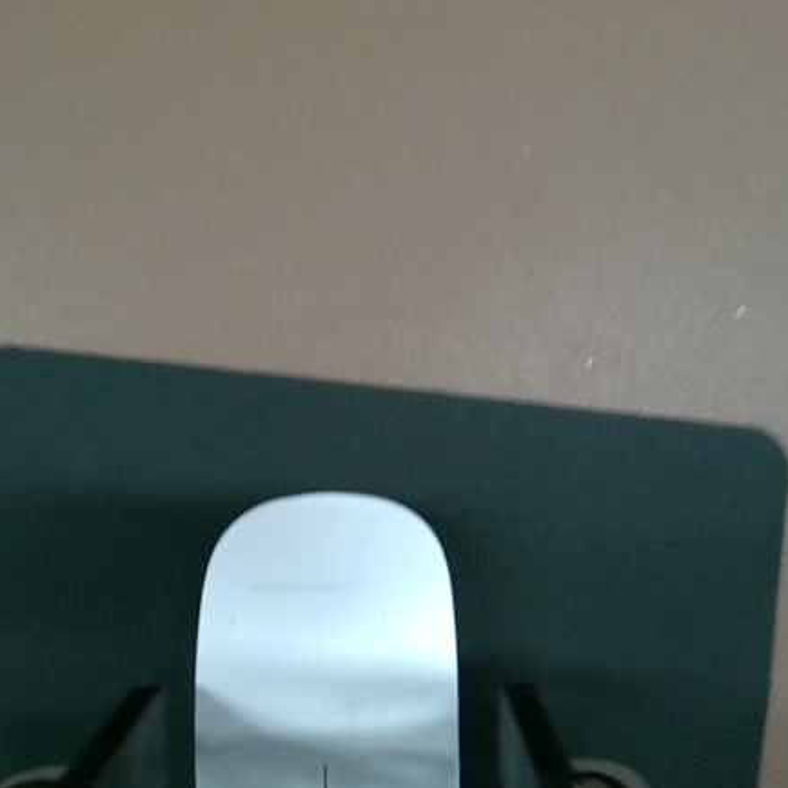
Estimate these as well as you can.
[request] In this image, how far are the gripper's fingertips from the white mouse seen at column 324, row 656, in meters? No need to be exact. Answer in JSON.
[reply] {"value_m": 0.02}
